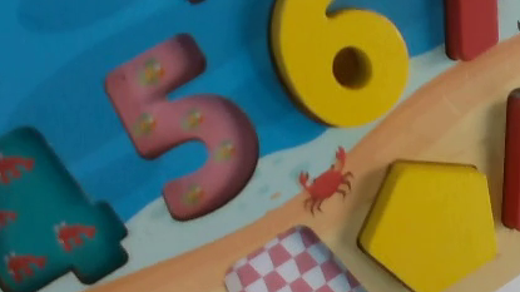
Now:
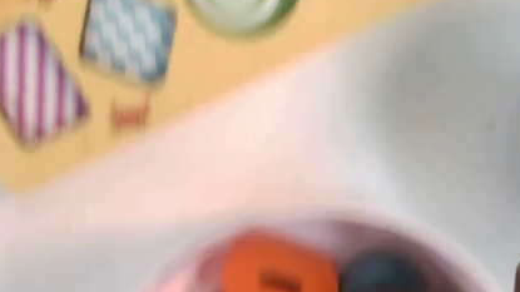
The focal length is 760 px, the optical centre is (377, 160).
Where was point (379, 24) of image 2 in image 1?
out of view
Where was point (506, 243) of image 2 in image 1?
out of view
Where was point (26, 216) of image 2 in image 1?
out of view
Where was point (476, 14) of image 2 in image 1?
out of view
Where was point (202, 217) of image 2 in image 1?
out of view
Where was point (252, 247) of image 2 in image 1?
out of view
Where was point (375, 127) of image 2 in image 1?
out of view
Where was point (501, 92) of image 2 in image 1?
out of view
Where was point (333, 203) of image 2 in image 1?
out of view
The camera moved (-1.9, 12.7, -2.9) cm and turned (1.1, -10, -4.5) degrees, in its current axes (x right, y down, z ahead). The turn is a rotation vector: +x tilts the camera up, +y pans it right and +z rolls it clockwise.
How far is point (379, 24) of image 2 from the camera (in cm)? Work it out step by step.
In image 1: out of view, so can't triangulate
Depth by eye ≈ 23.6 cm
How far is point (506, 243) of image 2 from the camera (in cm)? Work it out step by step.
In image 1: out of view, so can't triangulate
Depth by eye ≈ 25.2 cm
